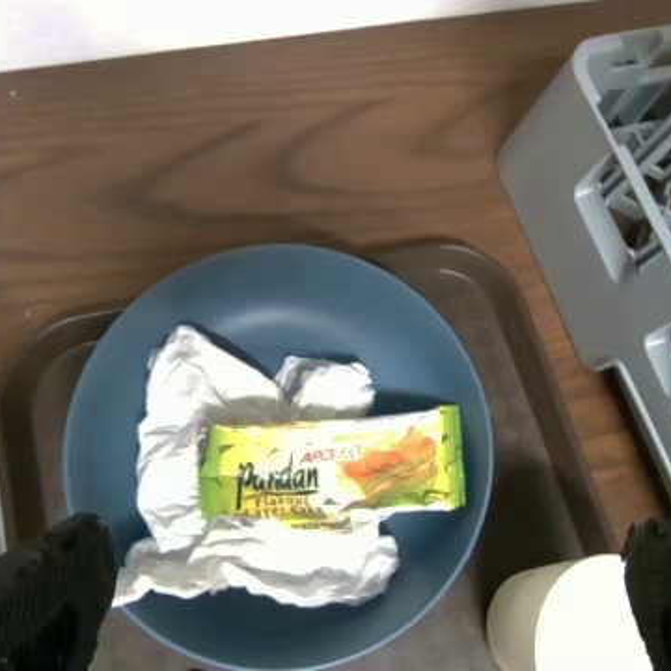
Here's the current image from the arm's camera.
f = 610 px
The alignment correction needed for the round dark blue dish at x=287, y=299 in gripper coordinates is 45 millimeters to the left and 57 millimeters down.
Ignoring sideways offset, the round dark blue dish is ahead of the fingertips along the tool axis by 239 millimeters.
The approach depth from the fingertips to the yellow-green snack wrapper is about 173 millimeters.
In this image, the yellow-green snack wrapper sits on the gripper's left.
